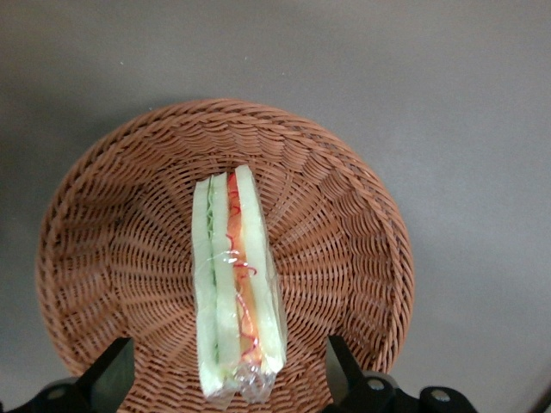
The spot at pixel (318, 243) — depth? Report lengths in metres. 0.288 metres
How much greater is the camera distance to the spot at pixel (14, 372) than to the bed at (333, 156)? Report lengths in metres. No bed visible
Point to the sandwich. (234, 284)
